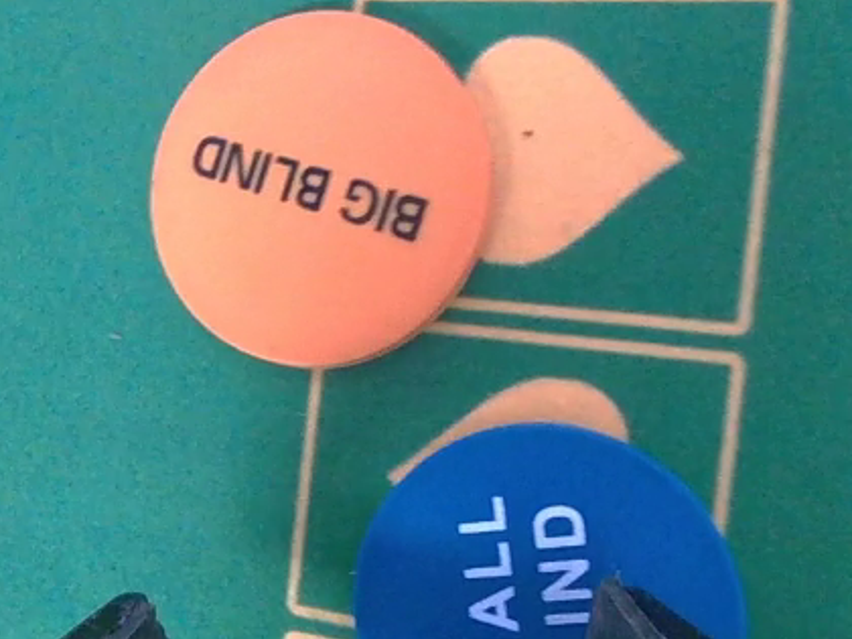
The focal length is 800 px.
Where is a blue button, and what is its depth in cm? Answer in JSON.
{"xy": [487, 550], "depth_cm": 10.1}
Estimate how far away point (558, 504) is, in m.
0.099
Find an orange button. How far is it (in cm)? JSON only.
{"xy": [321, 171], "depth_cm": 10.8}
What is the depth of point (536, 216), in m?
0.104
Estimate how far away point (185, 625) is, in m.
0.116
